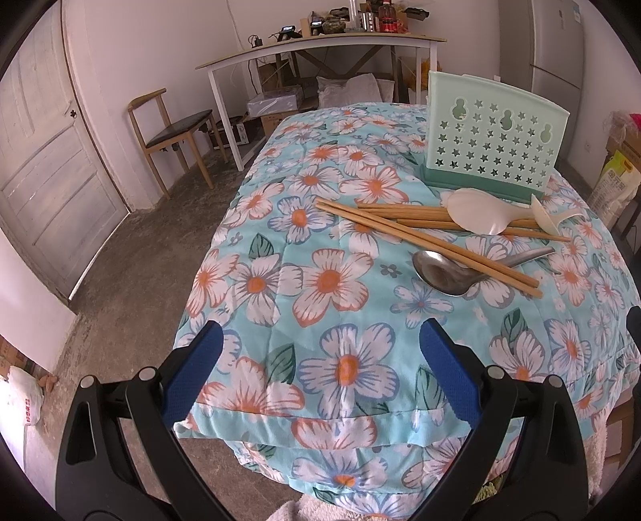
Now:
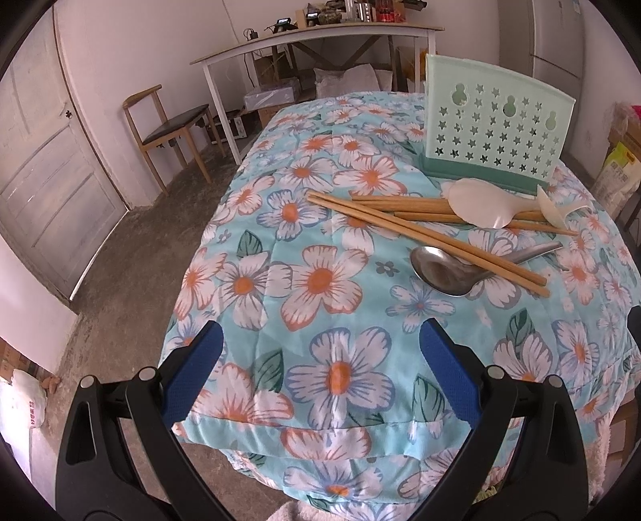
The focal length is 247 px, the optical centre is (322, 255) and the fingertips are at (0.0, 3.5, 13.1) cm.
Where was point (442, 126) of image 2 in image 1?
[442, 139]
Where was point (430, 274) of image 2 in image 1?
[430, 275]
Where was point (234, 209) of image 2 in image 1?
[245, 214]
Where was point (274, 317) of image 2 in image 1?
[286, 314]
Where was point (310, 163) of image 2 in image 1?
[317, 171]
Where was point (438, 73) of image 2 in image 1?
[439, 88]
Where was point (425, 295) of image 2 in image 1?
[426, 295]
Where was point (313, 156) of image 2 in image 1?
[320, 165]
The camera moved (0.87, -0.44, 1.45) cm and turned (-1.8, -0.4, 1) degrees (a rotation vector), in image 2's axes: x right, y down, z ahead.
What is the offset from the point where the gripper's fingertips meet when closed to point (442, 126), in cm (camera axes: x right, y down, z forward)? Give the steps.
Same point in image 1: (442, 139)
Lens distortion: too large to triangulate
Depth ≈ 21.3 cm
Right of the camera ≈ 12.8 cm
Down from the camera ≈ -13.6 cm
Offset = (right, down, depth) − fingertips = (12.8, -13.6, 21.3) − (0.0, 3.5, 13.1) = (12.8, -17.1, 8.2) cm
Would the fingertips close on that exact spot? no
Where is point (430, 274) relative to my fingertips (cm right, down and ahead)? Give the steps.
Same point in image 1: (430, 275)
Lens distortion: small
Corrected for the turn = (430, 275) rotated by (1.8, 0.4, -1) degrees = (432, 265)
Parallax in y = 265 − 274 = -9 px, too small to triangulate
Depth ≈ 15.3 cm
Right of the camera ≈ 7.2 cm
Down from the camera ≈ 1.3 cm
Offset = (right, down, depth) − fingertips = (7.2, 1.3, 15.3) − (0.0, 3.5, 13.1) = (7.2, -2.2, 2.2) cm
Would the fingertips close on that exact spot? no
